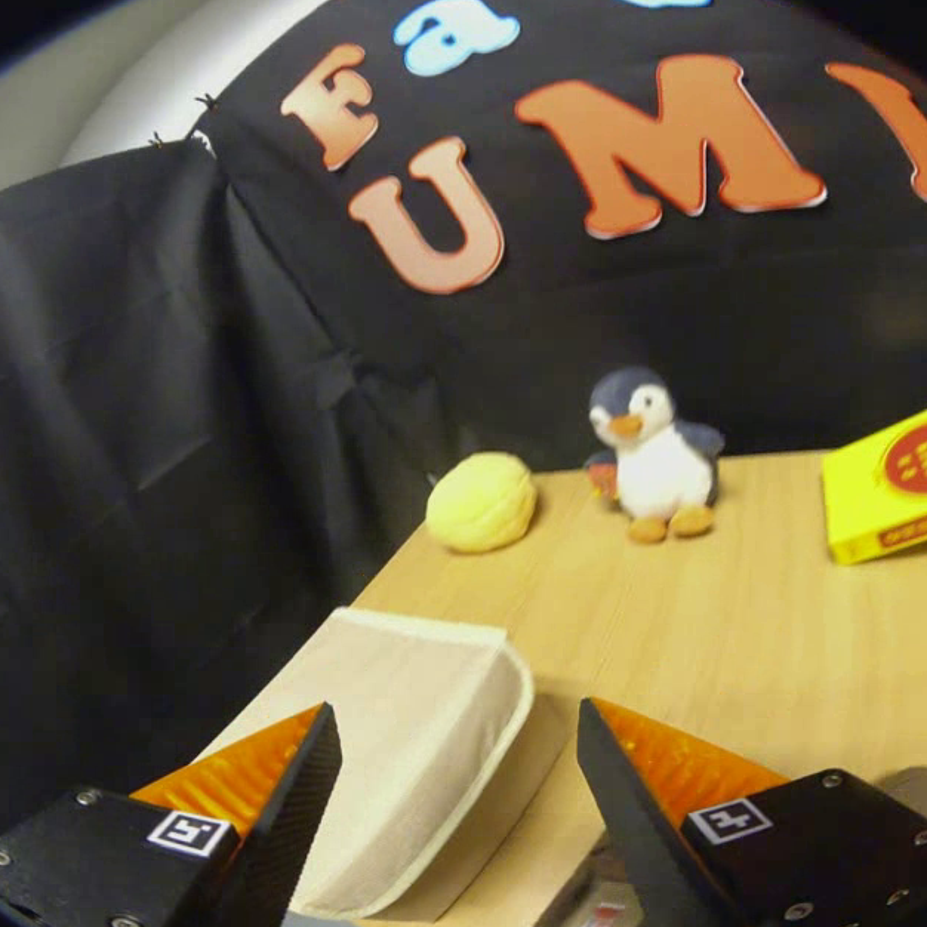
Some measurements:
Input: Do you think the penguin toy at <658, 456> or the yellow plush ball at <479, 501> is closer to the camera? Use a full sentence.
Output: Of the penguin toy at <658, 456> and the yellow plush ball at <479, 501>, nearest the camera position is the penguin toy.
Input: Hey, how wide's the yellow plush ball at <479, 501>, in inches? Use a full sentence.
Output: The yellow plush ball at <479, 501> is approximately 5.8 in in width.
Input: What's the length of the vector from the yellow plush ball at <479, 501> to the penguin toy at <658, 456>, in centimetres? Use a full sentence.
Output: Going straight from the yellow plush ball at <479, 501> to the penguin toy at <658, 456> covers 25.0 cm.
